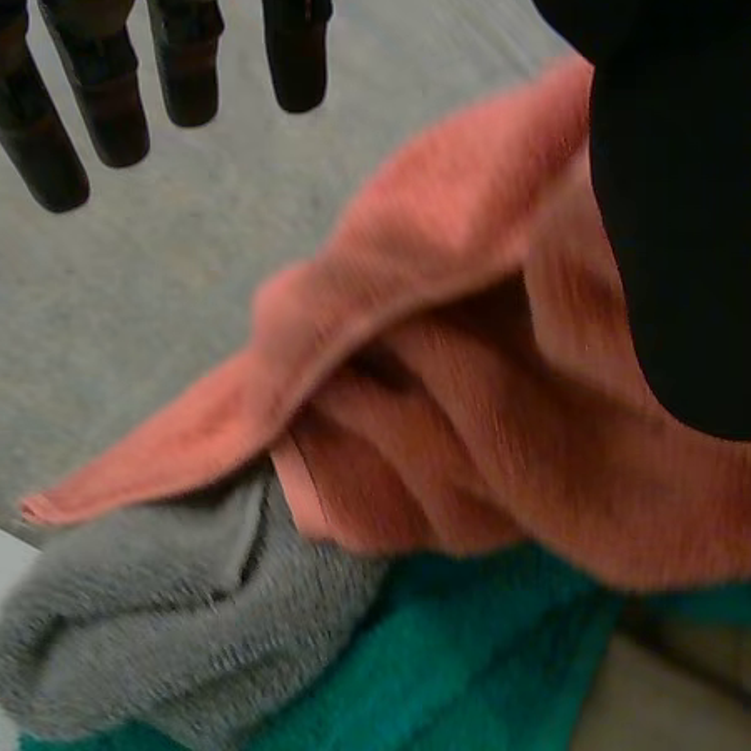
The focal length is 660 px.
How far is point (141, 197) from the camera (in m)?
0.500
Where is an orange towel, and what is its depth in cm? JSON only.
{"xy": [513, 408], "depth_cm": 16.3}
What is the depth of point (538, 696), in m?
0.167
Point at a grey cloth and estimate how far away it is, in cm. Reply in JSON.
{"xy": [179, 616], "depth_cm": 18.6}
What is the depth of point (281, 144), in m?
0.518
